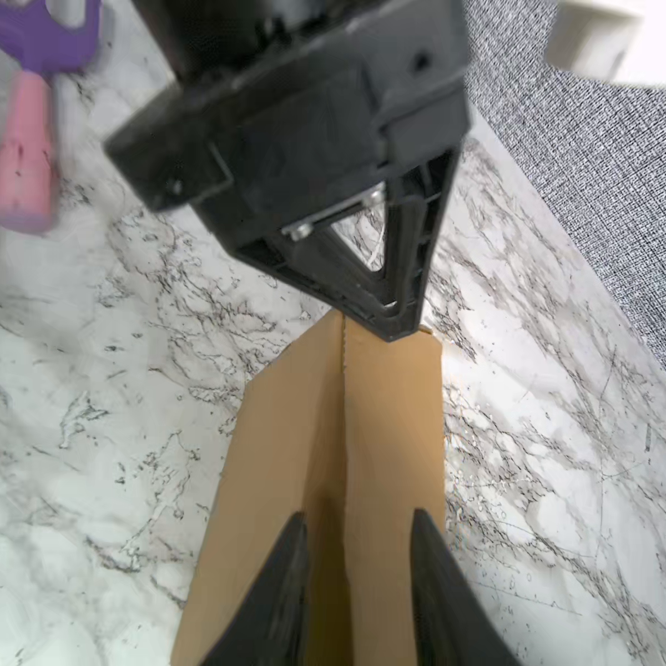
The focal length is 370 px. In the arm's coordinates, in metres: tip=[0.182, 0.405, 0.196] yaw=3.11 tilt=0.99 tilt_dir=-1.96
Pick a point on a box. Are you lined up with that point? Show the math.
Box: at (336, 452)
Where the gripper would land if lowered vertically: (326, 527)
Gap right in the picture: about 0.003 m
Gap up in the picture: about 0.020 m
Picture right, in the arm's axes = (cos(yaw), sin(yaw)) = (cos(3.11), sin(3.11)) = (-1.000, 0.032)
Picture up, in the arm's axes = (-sin(yaw), cos(yaw)) = (-0.032, -1.000)
Move = gap right * picture right + gap up * picture up = 0.003 * (-1.000, 0.032) + 0.020 * (-0.032, -1.000) = (-0.004, -0.020) m
Target = tip + move = (0.182, 0.405) + (-0.004, -0.020) = (0.178, 0.385) m
Distance to move = sqrt((-0.004)^2 + (-0.020)^2) = 0.02040 m
Lined up (within 0.02 m)? 0.02040 >= 0.02, so no
